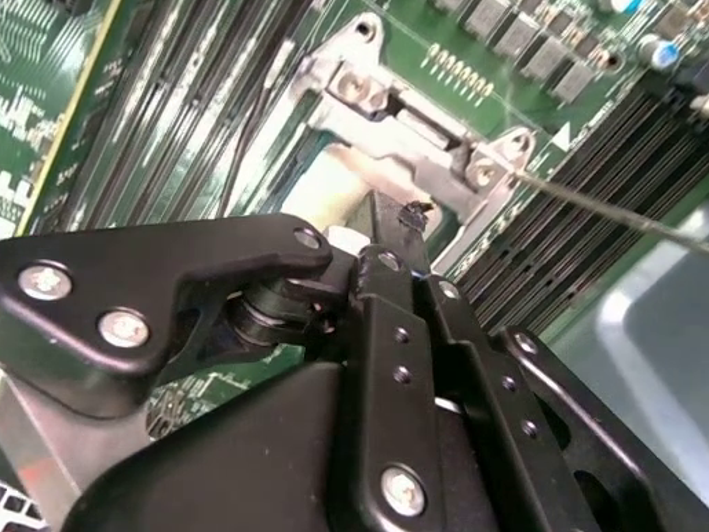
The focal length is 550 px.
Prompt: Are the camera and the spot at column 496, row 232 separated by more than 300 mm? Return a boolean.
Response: false

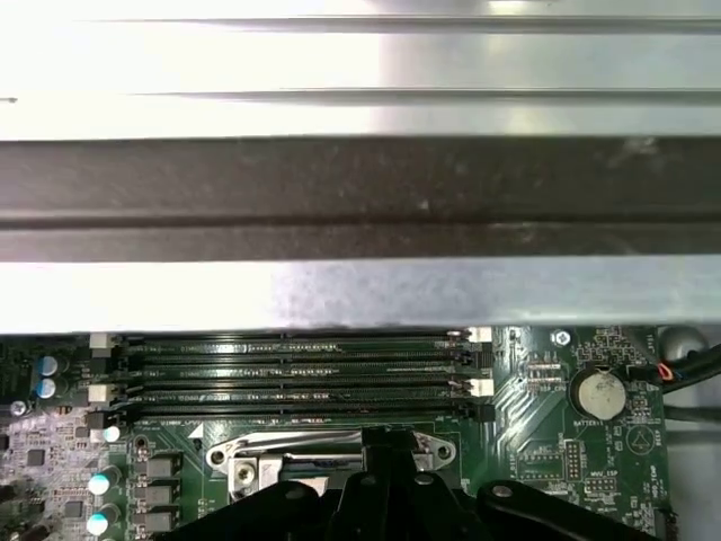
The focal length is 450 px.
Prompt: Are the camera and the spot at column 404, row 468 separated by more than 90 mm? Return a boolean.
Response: true

